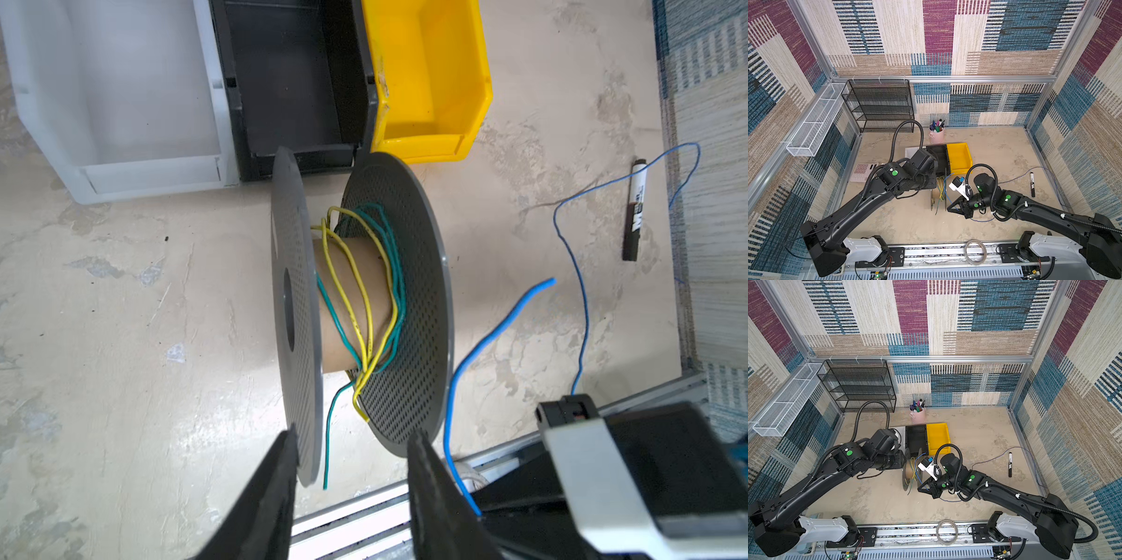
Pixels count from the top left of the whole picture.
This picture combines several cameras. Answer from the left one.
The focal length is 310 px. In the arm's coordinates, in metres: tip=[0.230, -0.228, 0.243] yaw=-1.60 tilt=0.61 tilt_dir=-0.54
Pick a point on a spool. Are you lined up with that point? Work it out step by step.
Spool: pixel (412, 300)
Spot straight below the gripper: (310, 391)
Error right in the image: about 0.068 m
Error up in the image: about 0.040 m
Image right, in the arm's axes = (cos(yaw), sin(yaw)) = (cos(-1.60), sin(-1.60)) = (-0.029, -1.000)
Image up, in the arm's axes = (-sin(yaw), cos(yaw)) = (1.000, -0.029)
Move = error right * image right + error up * image up = 0.068 * (-0.029, -1.000) + 0.040 * (1.000, -0.029) = (0.038, -0.069) m
Goal = tip + move = (0.230, -0.228) + (0.038, -0.069) = (0.268, -0.297) m
Length of the move = sqrt(0.038^2 + (-0.069)^2) = 0.079 m
Lined up (within 0.02 m)? 0.079 >= 0.02, so no
